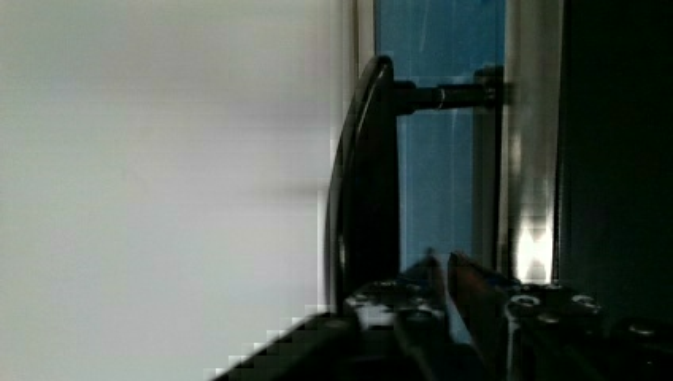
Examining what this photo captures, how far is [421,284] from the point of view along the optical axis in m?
0.141

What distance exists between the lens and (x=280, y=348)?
0.099 metres

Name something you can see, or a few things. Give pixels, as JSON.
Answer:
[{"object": "door handle", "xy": [365, 183]}]

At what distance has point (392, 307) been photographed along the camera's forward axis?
0.398 ft

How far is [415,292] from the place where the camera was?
0.437ft

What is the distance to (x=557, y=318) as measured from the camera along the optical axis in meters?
0.119

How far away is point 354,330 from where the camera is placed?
11.0cm

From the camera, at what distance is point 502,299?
0.137m
